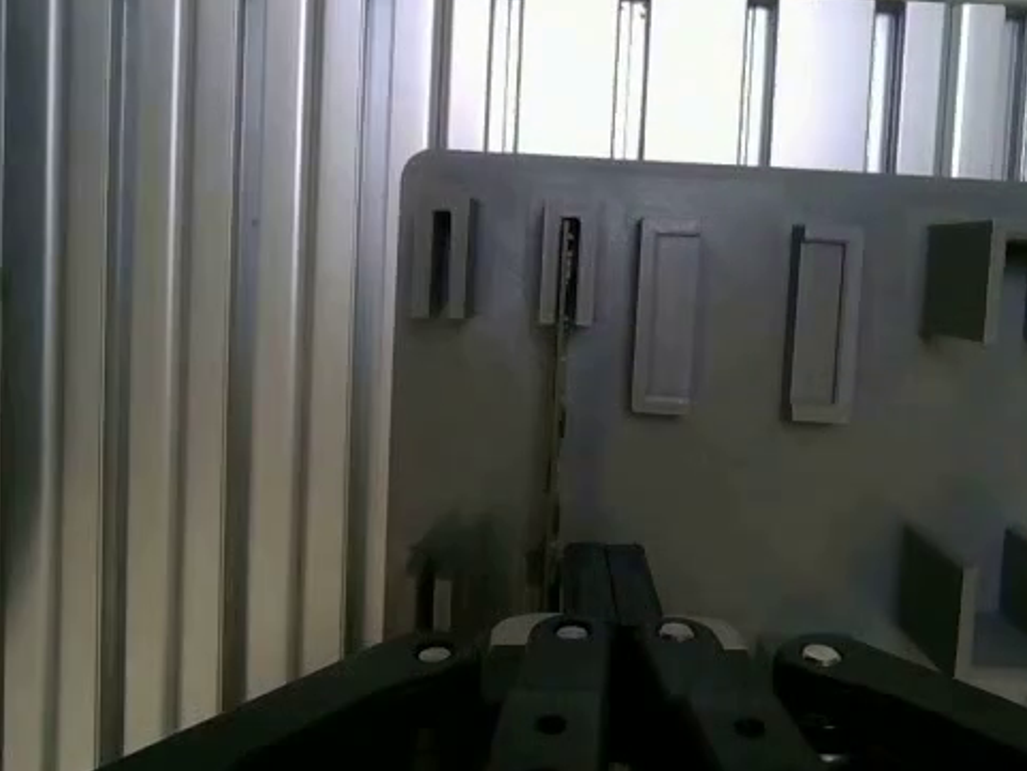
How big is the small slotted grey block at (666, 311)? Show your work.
Physical size ≈ 5.6 cm
Opposite edges: (661, 412), (671, 221)
Size in pixels = √((671 − 661)² + (412 − 221)²) = 191 px
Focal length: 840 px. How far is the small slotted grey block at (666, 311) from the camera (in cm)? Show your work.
Depth = focal length × physical size ÷ size in pixels = 840 × 5.6 ÷ 191 = 24.6 cm
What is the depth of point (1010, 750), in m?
0.082
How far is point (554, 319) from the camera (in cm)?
23.8
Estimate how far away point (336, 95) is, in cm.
26.3
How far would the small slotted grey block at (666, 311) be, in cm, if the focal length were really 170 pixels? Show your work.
Depth = focal length × physical size ÷ size in pixels = 170 × 5.6 ÷ 191 = 5.0 cm
